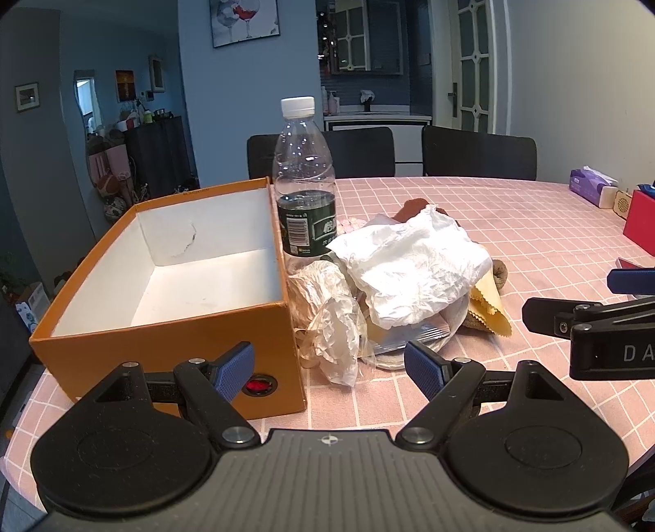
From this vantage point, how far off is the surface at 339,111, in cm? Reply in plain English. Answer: From the lens, the surface at 339,111 is about 222.0 centimetres away.
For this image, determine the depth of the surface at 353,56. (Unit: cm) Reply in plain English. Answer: The camera sees the surface at 353,56 at a depth of 224.0 centimetres.
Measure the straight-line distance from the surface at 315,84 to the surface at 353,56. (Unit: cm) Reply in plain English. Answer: Measured in 3D, the distance from the surface at 315,84 to the surface at 353,56 is 97.3 centimetres.
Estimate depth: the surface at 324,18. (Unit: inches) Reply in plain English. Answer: The distance between the lens and the surface at 324,18 is 64.5 inches.
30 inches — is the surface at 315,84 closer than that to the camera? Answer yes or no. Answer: no
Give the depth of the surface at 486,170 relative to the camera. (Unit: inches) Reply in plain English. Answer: The surface at 486,170 has a depth from the camera of 32.0 inches.
